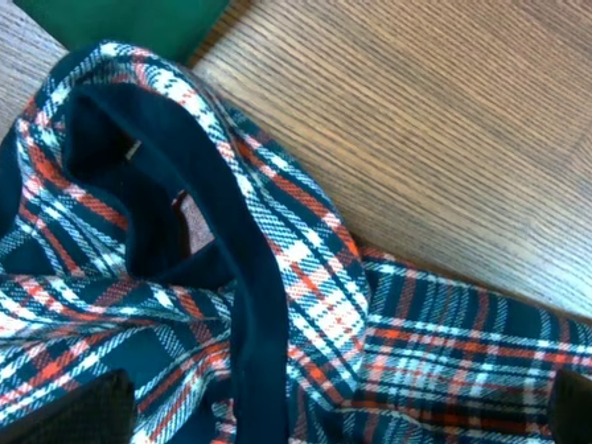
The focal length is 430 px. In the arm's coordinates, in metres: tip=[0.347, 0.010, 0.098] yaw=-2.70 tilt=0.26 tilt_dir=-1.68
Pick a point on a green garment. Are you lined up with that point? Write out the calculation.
Green garment: pixel (164, 25)
Spot straight below the gripper: (312, 255)
Offset right in the picture ~ -0.053 m
Offset up in the picture ~ 0.092 m
Picture right, in the arm's axes = (cos(yaw), sin(yaw)) = (cos(-2.70), sin(-2.70)) = (-0.904, -0.427)
Picture up, in the arm's axes = (-sin(yaw), cos(yaw)) = (0.427, -0.904)
Move = offset right * picture right + offset up * picture up = -0.053 * (-0.904, -0.427) + 0.092 * (0.427, -0.904) = (0.087, -0.061) m
New position = tip + move = (0.347, 0.010) + (0.087, -0.061) = (0.434, -0.051) m
Length of the move = sqrt(0.087**2 + (-0.061)**2) = 0.106 m
Lined up (within 0.02 m)? 0.106 >= 0.02, so no
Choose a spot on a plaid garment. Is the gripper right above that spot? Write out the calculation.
Plaid garment: pixel (426, 357)
Spot straight below the gripper: (312, 255)
Offset right in the picture ~ 0.053 m
Offset up in the picture ~ -0.047 m
Picture right, in the arm's axes = (cos(yaw), sin(yaw)) = (cos(-2.70), sin(-2.70)) = (-0.904, -0.427)
Picture up, in the arm's axes = (-sin(yaw), cos(yaw)) = (0.427, -0.904)
Move = offset right * picture right + offset up * picture up = 0.053 * (-0.904, -0.427) + (-0.047) * (0.427, -0.904) = (-0.068, 0.020) m
New position = tip + move = (0.347, 0.010) + (-0.068, 0.020) = (0.279, 0.030) m
Length of the move = sqrt((-0.068)**2 + 0.020**2) = 0.071 m
Lined up (within 0.02 m)? 0.071 >= 0.02, so no
